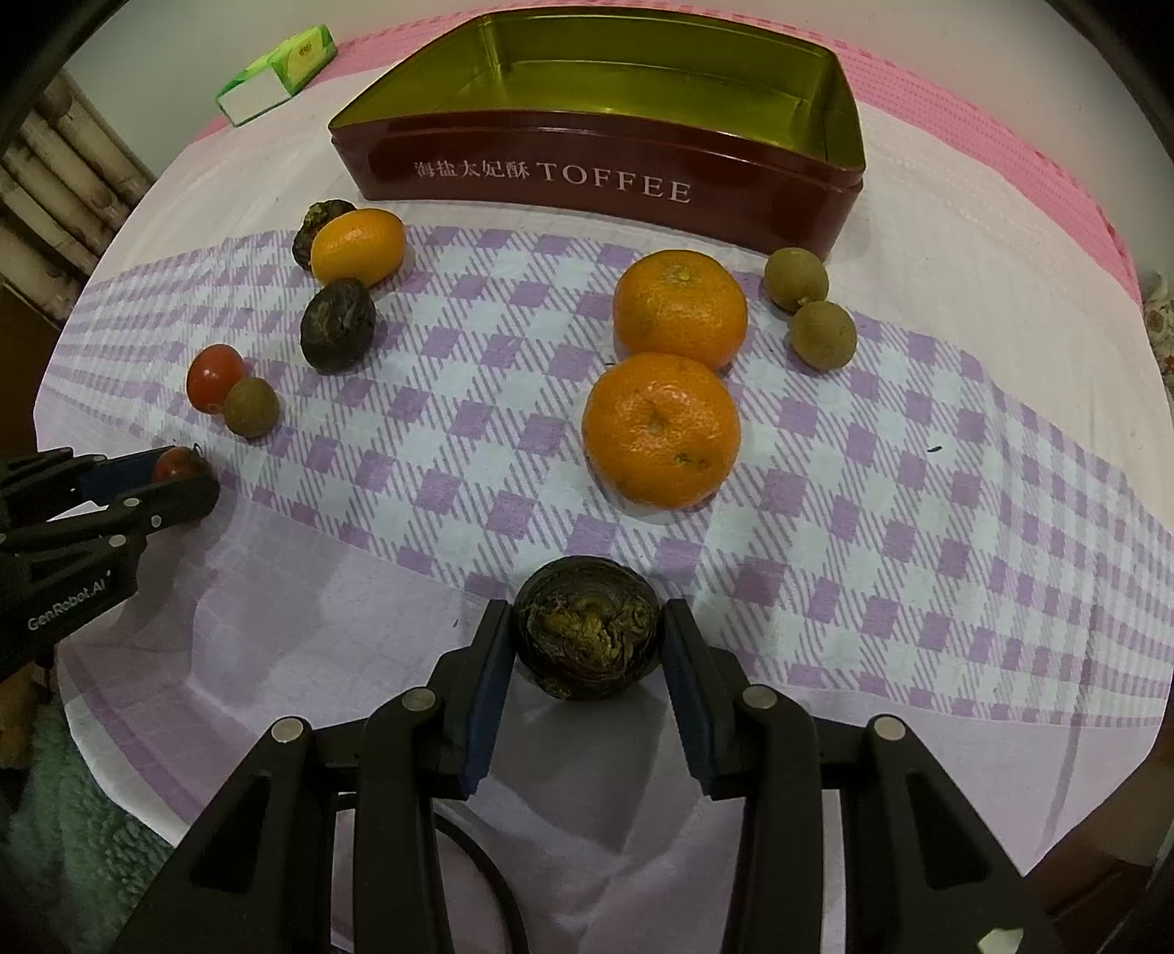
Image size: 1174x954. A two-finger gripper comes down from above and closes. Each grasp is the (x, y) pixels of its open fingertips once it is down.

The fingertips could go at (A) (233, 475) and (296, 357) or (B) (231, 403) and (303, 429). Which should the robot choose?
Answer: A

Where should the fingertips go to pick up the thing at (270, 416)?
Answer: [[249, 495], [276, 343]]

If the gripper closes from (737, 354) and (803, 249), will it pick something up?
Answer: No

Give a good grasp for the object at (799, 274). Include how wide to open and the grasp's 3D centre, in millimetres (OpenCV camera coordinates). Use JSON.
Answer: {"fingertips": [[751, 322], [850, 313]], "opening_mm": 43, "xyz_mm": [78, -65, 138]}

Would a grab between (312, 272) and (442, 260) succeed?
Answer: Yes

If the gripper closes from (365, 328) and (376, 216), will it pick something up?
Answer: No

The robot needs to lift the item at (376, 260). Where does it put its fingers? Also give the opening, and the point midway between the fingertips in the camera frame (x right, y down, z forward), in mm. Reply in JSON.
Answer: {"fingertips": [[305, 303], [414, 291]], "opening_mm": 58, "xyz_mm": [-93, -82, 155]}

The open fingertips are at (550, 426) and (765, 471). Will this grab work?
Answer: Yes

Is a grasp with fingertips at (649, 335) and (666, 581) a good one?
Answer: Yes

